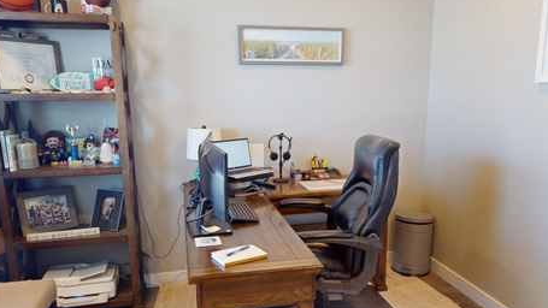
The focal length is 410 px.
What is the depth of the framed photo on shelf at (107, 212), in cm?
277.9
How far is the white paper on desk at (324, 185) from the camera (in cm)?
281.4
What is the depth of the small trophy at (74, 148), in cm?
263.3
